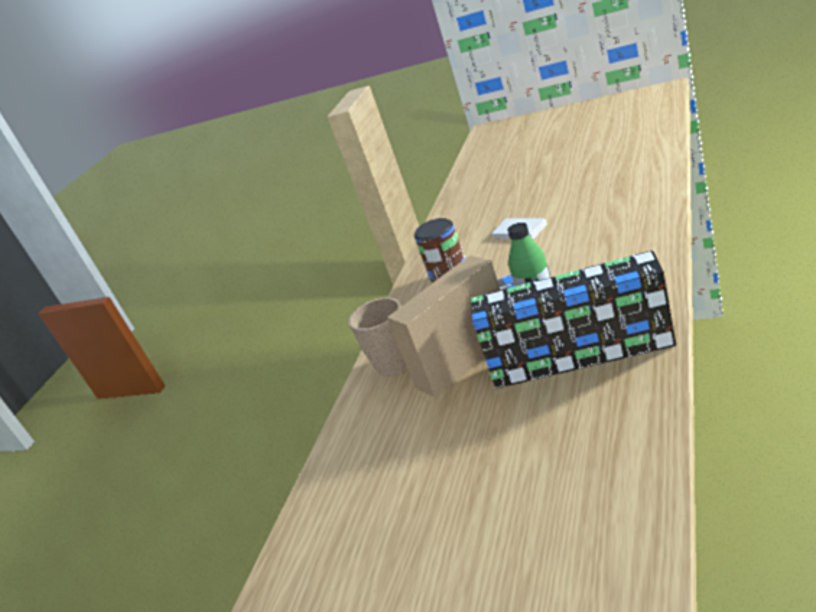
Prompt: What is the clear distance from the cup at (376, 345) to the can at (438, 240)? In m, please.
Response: 0.17 meters.

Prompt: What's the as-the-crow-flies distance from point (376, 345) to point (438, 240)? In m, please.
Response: 0.26 meters.

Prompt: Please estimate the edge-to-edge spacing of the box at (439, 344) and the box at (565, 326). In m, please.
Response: 0.03 meters.

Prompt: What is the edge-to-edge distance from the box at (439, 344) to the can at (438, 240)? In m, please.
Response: 0.17 meters.

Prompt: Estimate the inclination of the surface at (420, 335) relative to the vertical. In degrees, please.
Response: 0°.

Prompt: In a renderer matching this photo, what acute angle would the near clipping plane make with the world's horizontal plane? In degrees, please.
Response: 61°.

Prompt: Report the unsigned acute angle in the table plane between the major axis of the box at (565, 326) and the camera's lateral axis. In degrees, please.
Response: 2°.

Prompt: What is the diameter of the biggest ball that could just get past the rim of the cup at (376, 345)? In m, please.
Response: 0.08 meters.

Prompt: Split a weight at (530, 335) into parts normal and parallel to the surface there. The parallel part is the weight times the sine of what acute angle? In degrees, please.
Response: 90°.

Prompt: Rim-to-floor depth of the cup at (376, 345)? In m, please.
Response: 0.10 meters.

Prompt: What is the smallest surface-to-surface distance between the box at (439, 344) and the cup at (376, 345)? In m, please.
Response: 0.04 meters.

